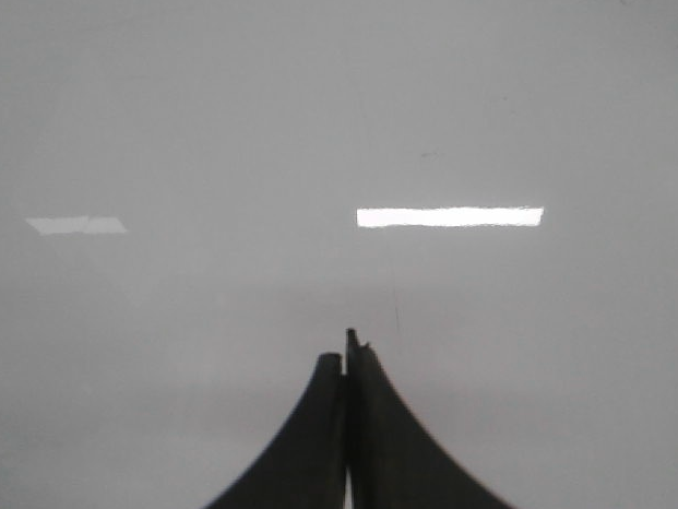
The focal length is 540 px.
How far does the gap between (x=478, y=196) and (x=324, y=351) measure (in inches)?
4.86

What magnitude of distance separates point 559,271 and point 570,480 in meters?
0.108

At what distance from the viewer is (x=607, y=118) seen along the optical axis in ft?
0.982

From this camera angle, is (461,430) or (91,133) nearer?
(461,430)

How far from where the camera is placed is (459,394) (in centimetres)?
29.3

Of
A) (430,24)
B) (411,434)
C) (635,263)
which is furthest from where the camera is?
(430,24)

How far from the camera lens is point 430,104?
1.023 ft

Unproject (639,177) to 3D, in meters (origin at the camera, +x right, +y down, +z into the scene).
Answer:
(0.163, -0.042, 0.294)

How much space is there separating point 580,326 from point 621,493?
86mm

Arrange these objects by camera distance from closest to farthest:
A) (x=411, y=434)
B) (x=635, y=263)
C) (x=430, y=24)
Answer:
(x=411, y=434) → (x=635, y=263) → (x=430, y=24)

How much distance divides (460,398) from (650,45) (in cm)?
22.2

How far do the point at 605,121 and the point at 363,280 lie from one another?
0.527 ft

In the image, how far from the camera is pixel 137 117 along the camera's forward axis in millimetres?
334

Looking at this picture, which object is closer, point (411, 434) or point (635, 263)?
point (411, 434)

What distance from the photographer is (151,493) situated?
316 millimetres

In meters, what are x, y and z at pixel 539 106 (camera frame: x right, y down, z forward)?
(0.114, -0.084, 0.304)

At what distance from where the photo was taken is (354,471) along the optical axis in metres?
0.093

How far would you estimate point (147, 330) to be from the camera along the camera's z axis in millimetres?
321

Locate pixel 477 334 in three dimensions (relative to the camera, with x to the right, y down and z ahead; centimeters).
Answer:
(7.6, 4.4, 29.4)

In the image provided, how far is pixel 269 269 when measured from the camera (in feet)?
1.030

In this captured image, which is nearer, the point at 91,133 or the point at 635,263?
the point at 635,263

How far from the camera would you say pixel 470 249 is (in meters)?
0.300

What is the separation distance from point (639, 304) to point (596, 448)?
78 millimetres
